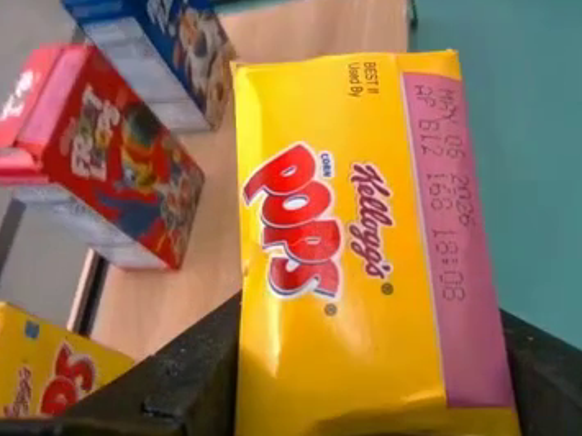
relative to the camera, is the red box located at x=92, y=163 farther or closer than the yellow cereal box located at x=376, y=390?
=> Farther.
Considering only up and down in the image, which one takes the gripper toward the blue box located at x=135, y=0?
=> Up.
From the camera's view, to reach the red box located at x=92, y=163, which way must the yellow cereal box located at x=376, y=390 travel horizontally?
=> Left.
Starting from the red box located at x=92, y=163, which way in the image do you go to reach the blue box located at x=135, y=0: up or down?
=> Up.
